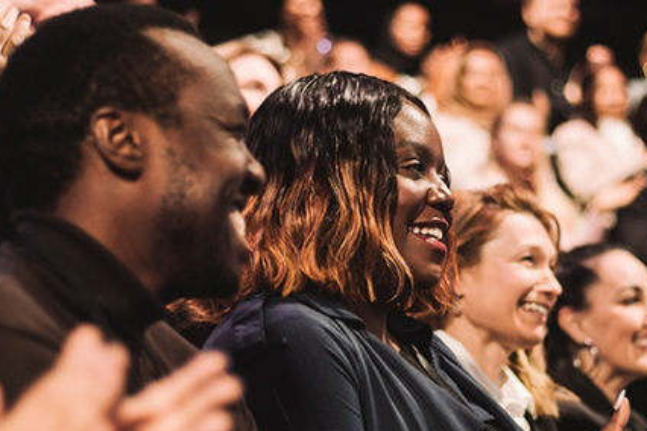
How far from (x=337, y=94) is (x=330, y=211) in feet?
0.59

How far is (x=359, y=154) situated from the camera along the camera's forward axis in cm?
214

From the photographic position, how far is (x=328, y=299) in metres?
2.06

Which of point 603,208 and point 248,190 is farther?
point 603,208

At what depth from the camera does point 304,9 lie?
622cm

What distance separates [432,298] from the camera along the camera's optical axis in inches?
90.1

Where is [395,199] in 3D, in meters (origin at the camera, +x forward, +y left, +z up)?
(2.16, -0.11, 0.02)

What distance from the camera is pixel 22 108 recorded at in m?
1.48

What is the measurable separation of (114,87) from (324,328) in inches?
23.6

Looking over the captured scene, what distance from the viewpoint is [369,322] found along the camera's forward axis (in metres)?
2.15

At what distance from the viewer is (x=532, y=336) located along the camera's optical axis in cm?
296

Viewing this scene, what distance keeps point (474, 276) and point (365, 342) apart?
1.05 metres

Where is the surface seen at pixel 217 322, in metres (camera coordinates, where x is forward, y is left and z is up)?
(2.40, 0.17, -0.18)

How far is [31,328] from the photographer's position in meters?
1.32

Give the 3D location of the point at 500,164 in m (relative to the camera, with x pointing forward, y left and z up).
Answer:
(4.94, -0.60, 0.17)

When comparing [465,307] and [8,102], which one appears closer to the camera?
[8,102]

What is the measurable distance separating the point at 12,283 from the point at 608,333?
7.93ft

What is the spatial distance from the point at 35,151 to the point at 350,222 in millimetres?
723

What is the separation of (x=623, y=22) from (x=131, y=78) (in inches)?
295

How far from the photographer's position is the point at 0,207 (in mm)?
1640

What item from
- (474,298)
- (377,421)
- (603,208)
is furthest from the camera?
(603,208)

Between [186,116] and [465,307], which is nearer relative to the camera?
[186,116]

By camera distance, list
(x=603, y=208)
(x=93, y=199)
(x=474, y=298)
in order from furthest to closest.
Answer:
(x=603, y=208) → (x=474, y=298) → (x=93, y=199)
